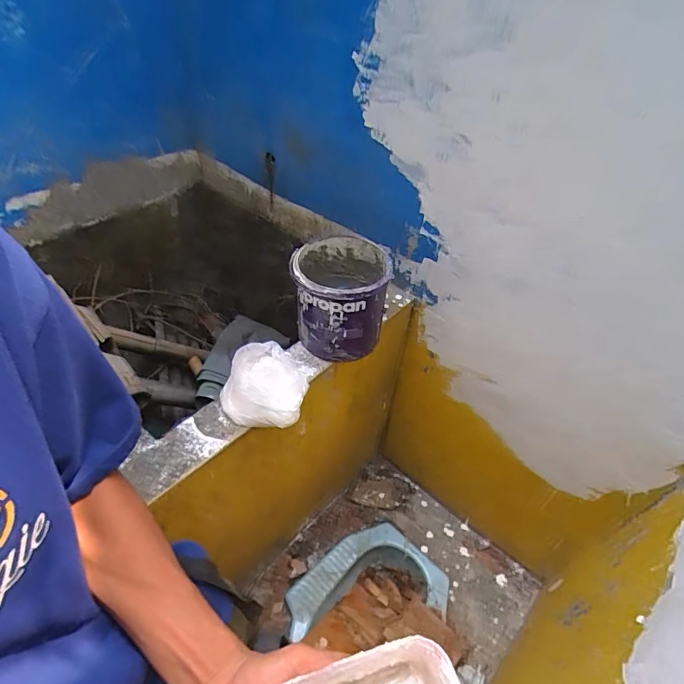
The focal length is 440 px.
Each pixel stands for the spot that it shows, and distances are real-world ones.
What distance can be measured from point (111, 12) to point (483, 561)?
1705 millimetres

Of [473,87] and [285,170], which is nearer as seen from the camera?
[473,87]

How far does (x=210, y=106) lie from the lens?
1159 millimetres

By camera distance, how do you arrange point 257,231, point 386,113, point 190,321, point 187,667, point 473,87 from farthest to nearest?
point 190,321 > point 257,231 > point 386,113 > point 473,87 > point 187,667

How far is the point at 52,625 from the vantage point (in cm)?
30.1

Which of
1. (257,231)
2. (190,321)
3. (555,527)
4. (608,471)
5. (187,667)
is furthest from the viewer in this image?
(190,321)

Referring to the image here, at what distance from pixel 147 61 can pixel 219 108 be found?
203 millimetres

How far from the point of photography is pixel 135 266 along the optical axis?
1.343m

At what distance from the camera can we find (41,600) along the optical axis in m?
0.286

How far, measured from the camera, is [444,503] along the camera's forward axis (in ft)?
4.557

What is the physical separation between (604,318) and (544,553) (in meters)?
0.714

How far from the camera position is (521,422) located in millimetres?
988

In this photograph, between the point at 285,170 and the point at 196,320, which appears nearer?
the point at 285,170

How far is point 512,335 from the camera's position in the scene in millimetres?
882

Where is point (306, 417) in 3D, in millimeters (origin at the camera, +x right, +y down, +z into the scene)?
(-73, 158, 914)

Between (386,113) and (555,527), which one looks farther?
(555,527)

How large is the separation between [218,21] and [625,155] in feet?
3.110

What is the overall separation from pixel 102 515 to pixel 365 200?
79.9 cm

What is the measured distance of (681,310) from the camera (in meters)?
0.672

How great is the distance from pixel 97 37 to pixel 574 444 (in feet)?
4.588

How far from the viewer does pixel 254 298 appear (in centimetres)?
148.4

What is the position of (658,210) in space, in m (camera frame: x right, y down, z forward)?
(0.441, -0.183, 0.611)

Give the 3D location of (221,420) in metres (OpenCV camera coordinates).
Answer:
(-0.213, 0.138, 0.773)
